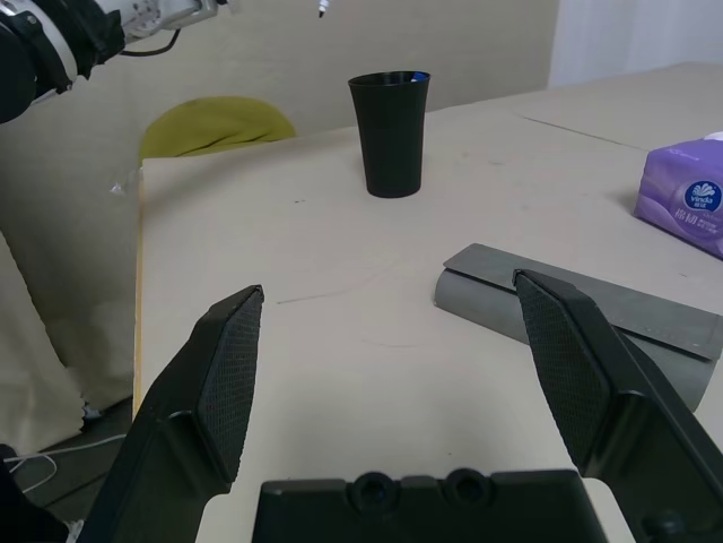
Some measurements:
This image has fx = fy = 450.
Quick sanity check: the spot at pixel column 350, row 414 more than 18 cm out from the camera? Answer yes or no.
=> yes
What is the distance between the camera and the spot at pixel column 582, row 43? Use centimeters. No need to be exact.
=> approx. 138 cm
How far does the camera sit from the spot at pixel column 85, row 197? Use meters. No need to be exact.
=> approx. 1.09 m
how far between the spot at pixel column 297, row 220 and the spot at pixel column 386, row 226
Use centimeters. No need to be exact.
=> approx. 10 cm
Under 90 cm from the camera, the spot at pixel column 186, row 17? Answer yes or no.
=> yes
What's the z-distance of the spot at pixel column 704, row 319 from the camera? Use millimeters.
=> approx. 238 mm
